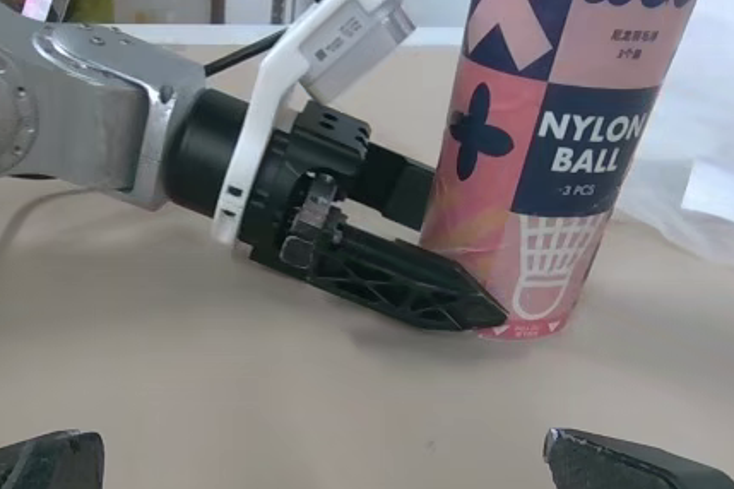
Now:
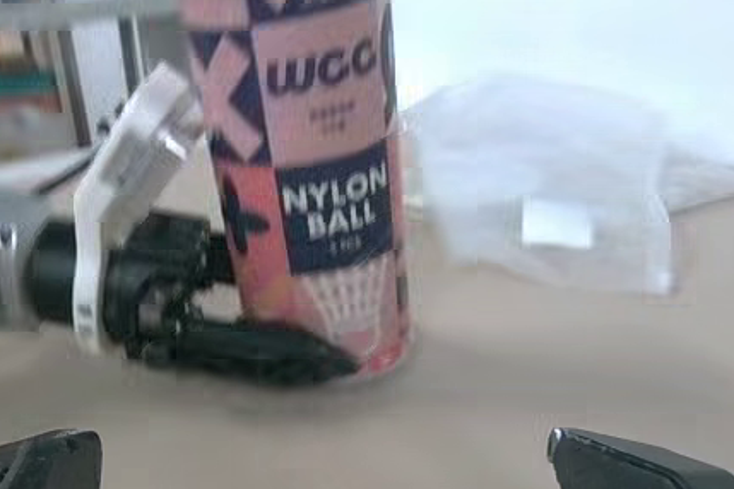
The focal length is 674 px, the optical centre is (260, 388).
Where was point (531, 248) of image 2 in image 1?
[689, 217]
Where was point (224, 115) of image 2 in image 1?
moved
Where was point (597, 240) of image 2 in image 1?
out of view
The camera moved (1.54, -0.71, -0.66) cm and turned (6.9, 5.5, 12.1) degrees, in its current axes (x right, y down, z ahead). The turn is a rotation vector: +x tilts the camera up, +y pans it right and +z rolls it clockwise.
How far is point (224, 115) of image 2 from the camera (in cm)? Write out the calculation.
In image 1: it moved, so can't triangulate
Depth ≈ 21.7 cm
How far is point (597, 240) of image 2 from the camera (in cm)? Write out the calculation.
In image 1: out of view, so can't triangulate
Depth ≈ 36.9 cm
